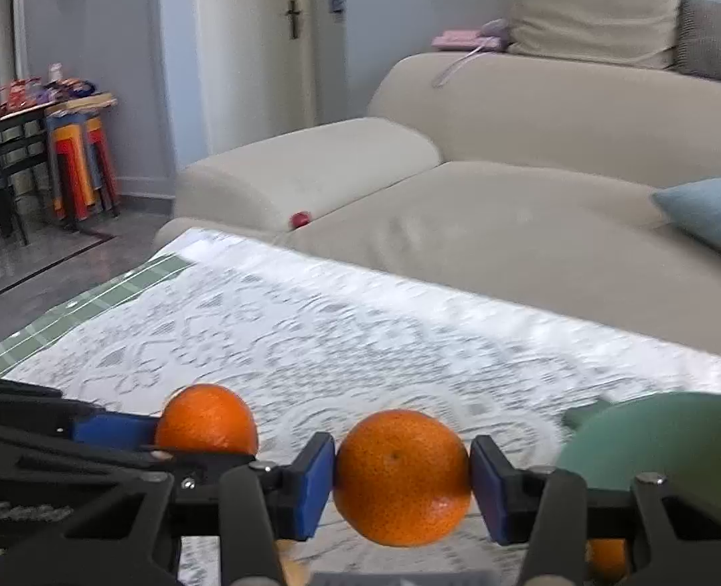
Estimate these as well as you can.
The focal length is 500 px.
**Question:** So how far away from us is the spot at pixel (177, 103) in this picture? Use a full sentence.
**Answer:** In camera coordinates, the spot at pixel (177, 103) has a depth of 217.8 cm.

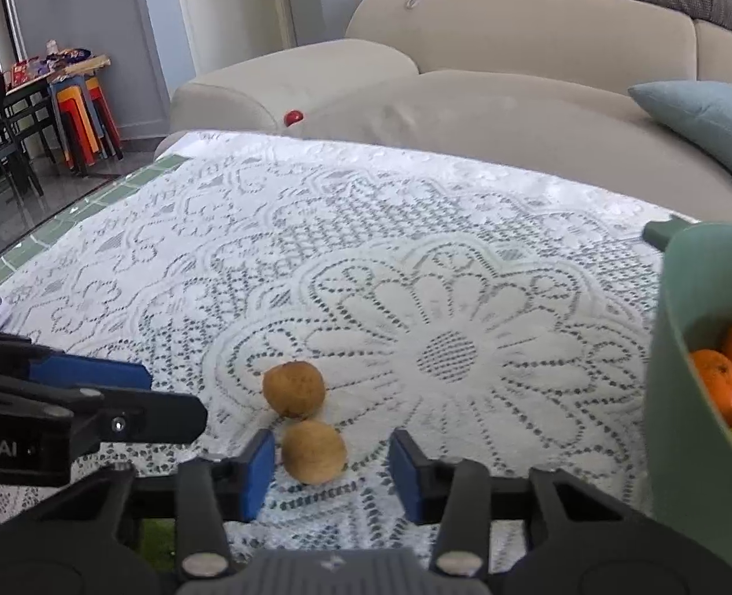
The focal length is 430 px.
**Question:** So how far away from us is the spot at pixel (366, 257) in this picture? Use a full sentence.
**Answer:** In camera coordinates, the spot at pixel (366, 257) has a depth of 30.2 cm.

